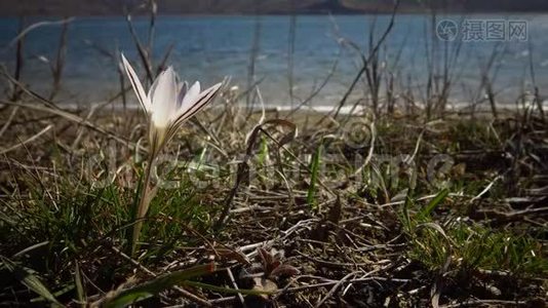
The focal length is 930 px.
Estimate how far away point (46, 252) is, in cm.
43.2
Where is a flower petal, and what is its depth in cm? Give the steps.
Pixel: (163, 98)
Edge pixels: (160, 126), (167, 68)
Size in the image = √((167 − 160)² + (126 − 68)²) = 58 px
True size ≈ 2.6 cm
Distance = focal length × true size / size in the image = 930 × 2.6 / 58 = 41.7 cm
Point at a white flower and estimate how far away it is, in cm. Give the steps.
Pixel: (168, 104)
Edge pixels: (139, 101), (210, 101)
Size in the image = 210 − 139 = 71 px
True size ≈ 3.2 cm
Distance = focal length × true size / size in the image = 930 × 3.2 / 71 = 41.9 cm
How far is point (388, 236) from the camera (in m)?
0.530
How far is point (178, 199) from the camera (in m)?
0.486
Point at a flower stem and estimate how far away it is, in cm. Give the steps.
Pixel: (143, 203)
Edge pixels: (132, 255), (153, 155)
Size in the image = √((153 − 132)² + (255 − 155)²) = 102 px
True size ≈ 4.8 cm
Distance = focal length × true size / size in the image = 930 × 4.8 / 102 = 43.8 cm
